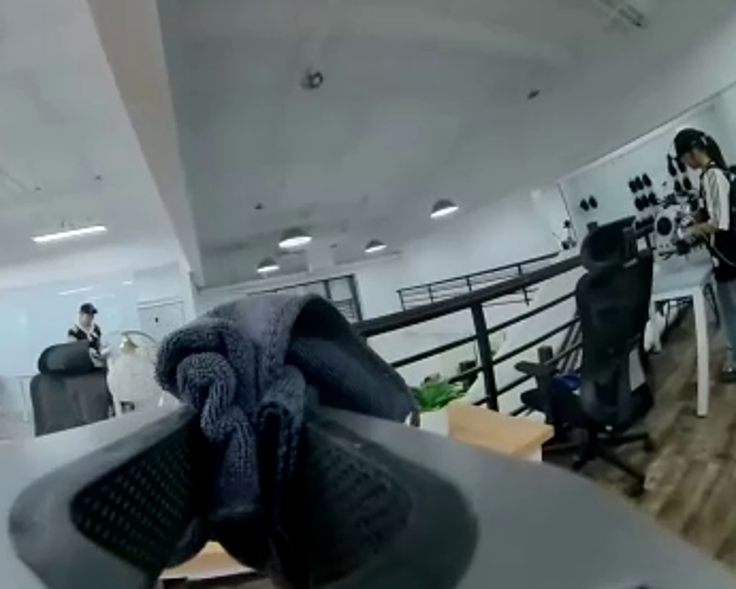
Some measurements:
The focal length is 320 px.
- Let me know the depth of the spot at [52, 105]. A rough figure will do.
- around 1.8 metres
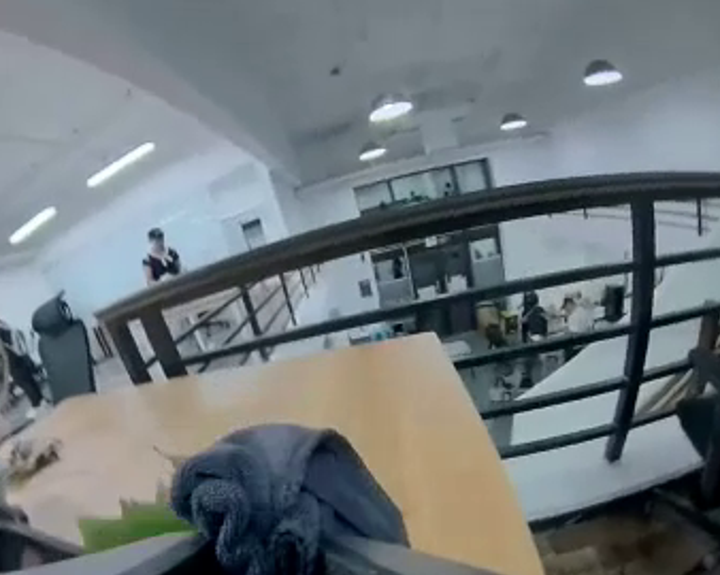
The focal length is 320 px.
- Let me know the depth of the spot at [239, 209]. A rough figure will do.
- around 4.9 metres
